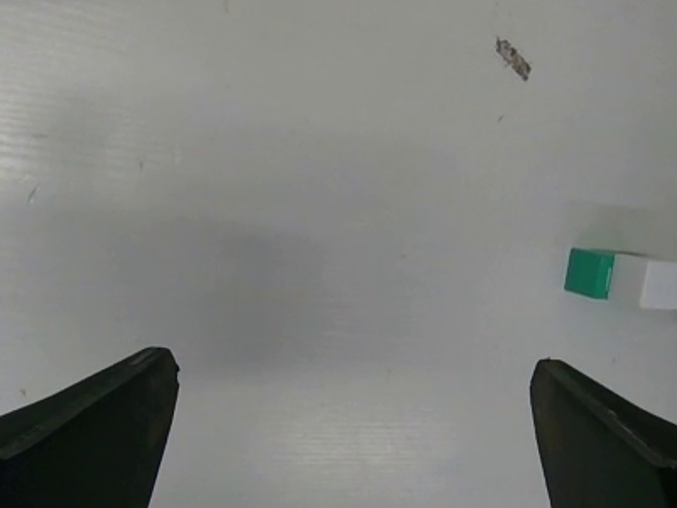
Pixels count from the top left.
Which one is more distant from the lens: point 286,51 or the teal-green cube near 591,274? teal-green cube near 591,274
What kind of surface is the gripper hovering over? A scuffed white painted surface.
i need the depth for point 330,19
Answer in cm. 35.9
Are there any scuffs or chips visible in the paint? Yes, there is a chipped patch near the top right.
Based on this photo, what's the distance between point 433,449 and the white block near 667,284 in cm? 18.2
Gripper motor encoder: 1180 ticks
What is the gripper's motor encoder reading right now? The gripper motor encoder reads 1180 ticks.
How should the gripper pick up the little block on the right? Move right, then pinch its sides gently.
what depth is the white block near 667,284 at
Answer in cm. 40.1
